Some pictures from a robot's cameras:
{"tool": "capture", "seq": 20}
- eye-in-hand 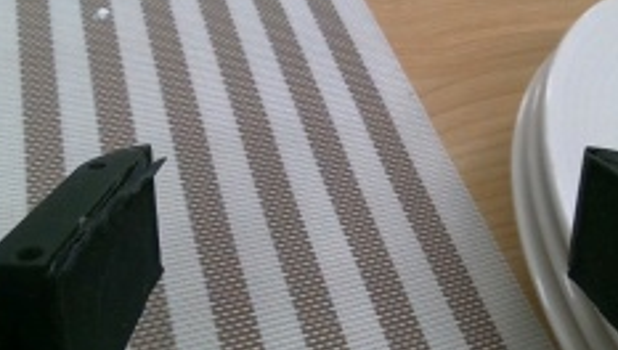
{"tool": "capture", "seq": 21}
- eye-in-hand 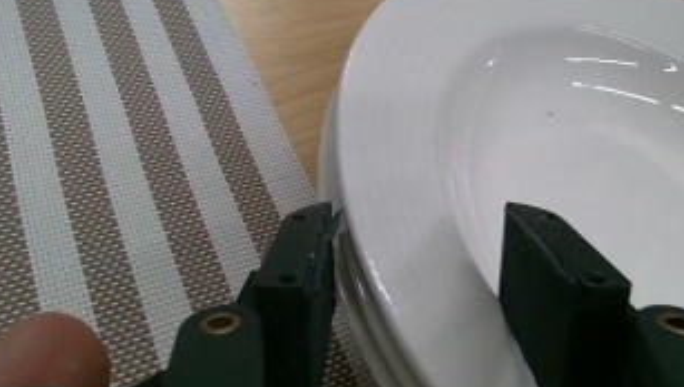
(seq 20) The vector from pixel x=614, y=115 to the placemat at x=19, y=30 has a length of 20.2 centimetres.
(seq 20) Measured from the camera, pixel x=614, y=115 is 16.4 centimetres away.
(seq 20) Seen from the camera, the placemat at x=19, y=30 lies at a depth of 20.9 centimetres.
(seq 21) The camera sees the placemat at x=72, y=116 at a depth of 16.2 centimetres.
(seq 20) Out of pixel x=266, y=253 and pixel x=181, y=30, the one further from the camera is pixel x=181, y=30.
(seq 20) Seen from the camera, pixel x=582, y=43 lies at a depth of 17.3 centimetres.
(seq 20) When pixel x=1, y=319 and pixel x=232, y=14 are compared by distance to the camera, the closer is pixel x=1, y=319.
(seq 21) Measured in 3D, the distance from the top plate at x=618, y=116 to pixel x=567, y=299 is 14.5 centimetres.
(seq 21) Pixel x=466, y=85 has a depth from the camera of 14.5 centimetres.
